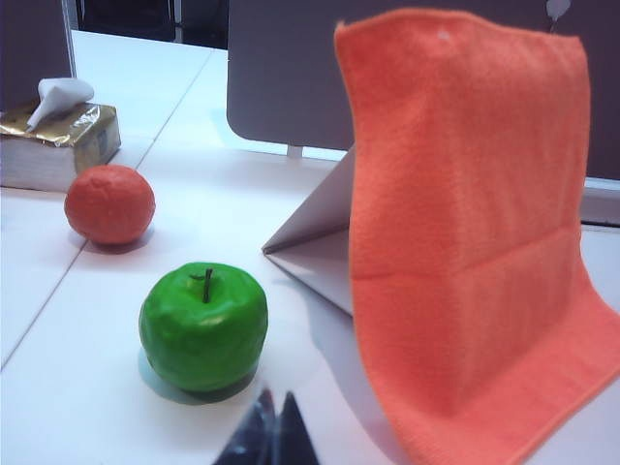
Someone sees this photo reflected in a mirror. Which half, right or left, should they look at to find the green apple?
right
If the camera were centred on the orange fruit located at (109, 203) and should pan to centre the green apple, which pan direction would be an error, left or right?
left
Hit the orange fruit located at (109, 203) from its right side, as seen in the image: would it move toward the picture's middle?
no
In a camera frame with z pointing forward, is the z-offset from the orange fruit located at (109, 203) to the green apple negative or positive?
negative
